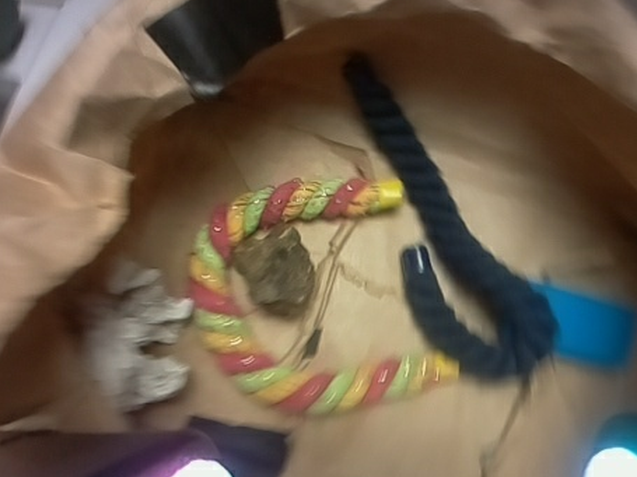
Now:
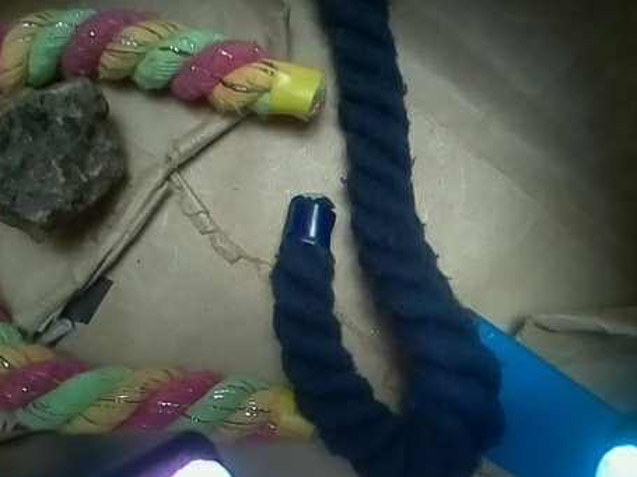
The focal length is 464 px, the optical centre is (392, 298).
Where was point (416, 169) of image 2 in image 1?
[459, 211]
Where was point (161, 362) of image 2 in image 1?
[361, 364]
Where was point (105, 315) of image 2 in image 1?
[324, 347]
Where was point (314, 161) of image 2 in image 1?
[404, 226]
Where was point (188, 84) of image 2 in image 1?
[334, 210]
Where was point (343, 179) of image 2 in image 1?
[423, 230]
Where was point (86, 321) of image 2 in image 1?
[315, 354]
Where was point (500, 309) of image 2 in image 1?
[532, 272]
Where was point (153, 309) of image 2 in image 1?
[347, 336]
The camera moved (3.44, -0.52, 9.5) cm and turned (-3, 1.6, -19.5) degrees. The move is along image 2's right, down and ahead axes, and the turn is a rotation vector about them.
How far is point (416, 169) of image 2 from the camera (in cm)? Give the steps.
In image 1: (459, 211)
Lens distortion: small
Corrected for the turn = (459, 211) rotated by (3, -1.6, 19.5) degrees = (476, 212)
Disparity in x = 476 - 416 = 60 px
Pixels from centre = 476 - 392 = 84 px
Depth = (focal length · move right - pixels from centre · move ahead) / disparity = (464 · 3.44 - 84 · 9.5) / 60 = (1596.16 - 798) / 60 = 798.16 / 60 = 13.3 cm
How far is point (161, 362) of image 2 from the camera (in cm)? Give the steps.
In image 1: (361, 364)
Lens distortion: small
Corrected for the turn = (361, 364) rotated by (3, -1.6, 19.5) degrees = (332, 324)
Disparity in x = 332 - 161 = 171 px
Pixels from centre = 332 - 392 = -60 px
Depth = (focal length · move right - pixels from centre · move ahead) / disparity = (464 · 3.44 - (-60) · 9.5) / 171 = (1596.16 - (-570)) / 171 = 2166.16 / 171 = 12.7 cm
